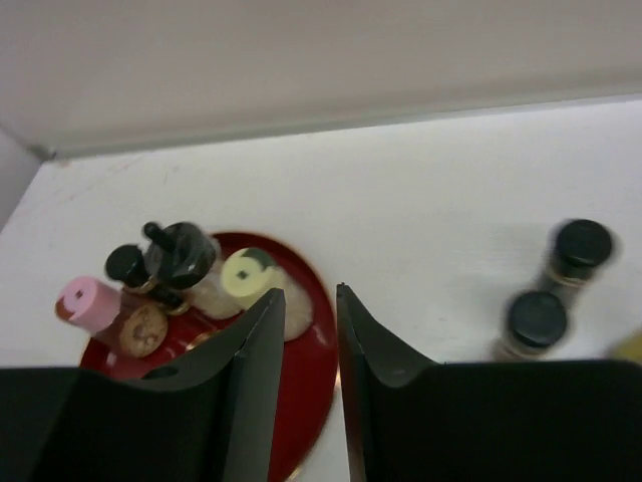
Prompt: Which has the larger distance to the camera, point column 451, row 72 or point column 58, row 148? Answer in a sentence.
Response: Point column 58, row 148 is further away.

Prompt: Does point column 419, row 33 sit beyond the 280mm mark from the camera? Return a boolean.
Response: True

Prompt: Guess how far point column 213, row 128 is from the lens. Answer in millimeters. Tell me briefly.
Response: 625mm, roughly.

